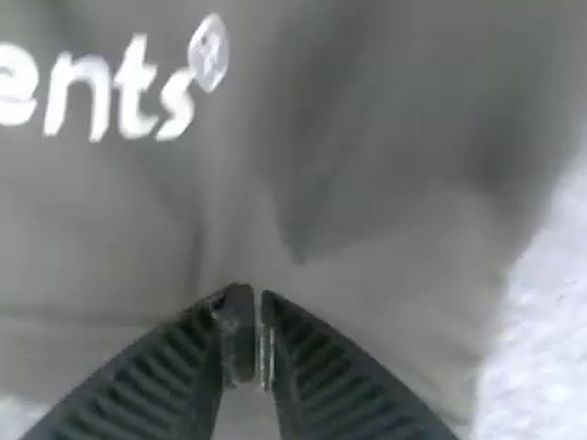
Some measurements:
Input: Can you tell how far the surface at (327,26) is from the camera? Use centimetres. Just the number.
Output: 13.2
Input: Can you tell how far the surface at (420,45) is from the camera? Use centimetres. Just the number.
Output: 13.5
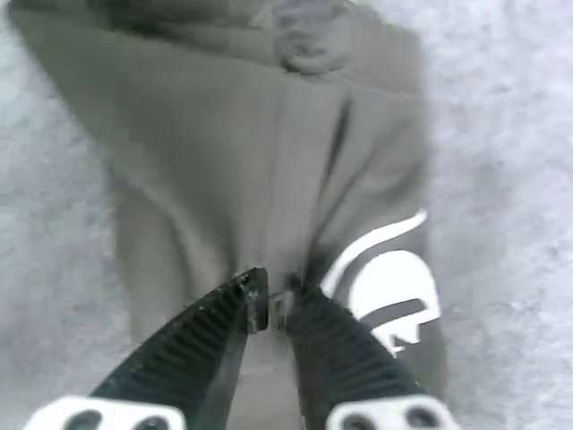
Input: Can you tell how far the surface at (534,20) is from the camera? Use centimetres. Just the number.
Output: 15.7
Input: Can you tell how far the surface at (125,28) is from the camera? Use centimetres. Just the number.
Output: 13.8
